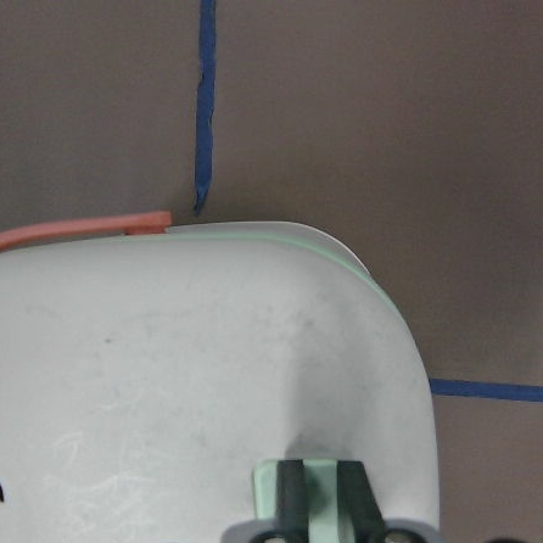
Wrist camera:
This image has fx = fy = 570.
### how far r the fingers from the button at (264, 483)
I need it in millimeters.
16

